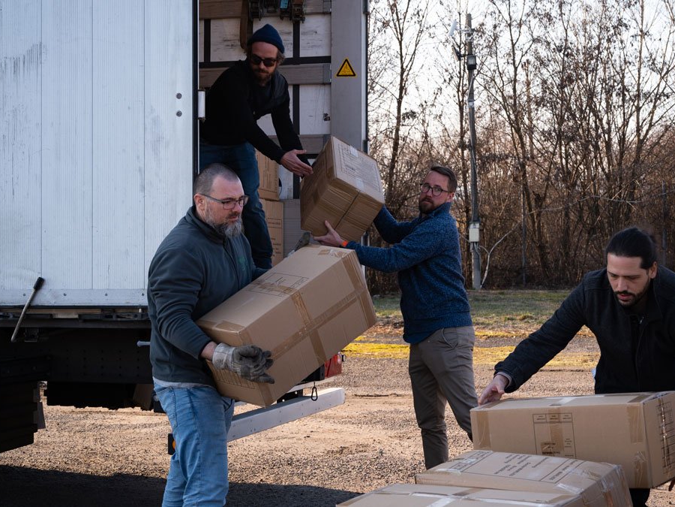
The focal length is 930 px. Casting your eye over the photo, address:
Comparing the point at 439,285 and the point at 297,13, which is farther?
the point at 297,13

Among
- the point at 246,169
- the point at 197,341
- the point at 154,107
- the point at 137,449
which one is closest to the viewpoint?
the point at 197,341

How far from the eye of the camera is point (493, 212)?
23726mm

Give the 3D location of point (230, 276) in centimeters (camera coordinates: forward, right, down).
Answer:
(386, -44, 9)

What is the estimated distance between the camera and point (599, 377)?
12.8 feet

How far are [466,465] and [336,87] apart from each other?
3.58 meters

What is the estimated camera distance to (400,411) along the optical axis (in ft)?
26.3

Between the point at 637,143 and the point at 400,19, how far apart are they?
678 cm

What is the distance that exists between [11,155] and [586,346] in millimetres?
8602

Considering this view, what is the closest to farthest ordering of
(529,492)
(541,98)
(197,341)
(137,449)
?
1. (529,492)
2. (197,341)
3. (137,449)
4. (541,98)

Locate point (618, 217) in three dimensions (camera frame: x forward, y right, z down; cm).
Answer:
(2236, 682, -87)

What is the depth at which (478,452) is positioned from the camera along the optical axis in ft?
10.1

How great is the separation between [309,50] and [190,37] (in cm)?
195

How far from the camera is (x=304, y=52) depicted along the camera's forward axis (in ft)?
20.1

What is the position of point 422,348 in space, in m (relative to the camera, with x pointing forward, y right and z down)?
(4.95, 0.46, 0.51)

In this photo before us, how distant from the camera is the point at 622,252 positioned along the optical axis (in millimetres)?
3475

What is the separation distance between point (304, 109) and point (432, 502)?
4031mm

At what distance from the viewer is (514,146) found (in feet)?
79.6

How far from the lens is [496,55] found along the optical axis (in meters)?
24.2

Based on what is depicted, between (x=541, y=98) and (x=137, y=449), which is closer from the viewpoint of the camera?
(x=137, y=449)

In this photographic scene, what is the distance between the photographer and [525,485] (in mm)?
2678

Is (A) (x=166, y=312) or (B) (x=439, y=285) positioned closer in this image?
(A) (x=166, y=312)

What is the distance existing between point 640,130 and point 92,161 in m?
21.0
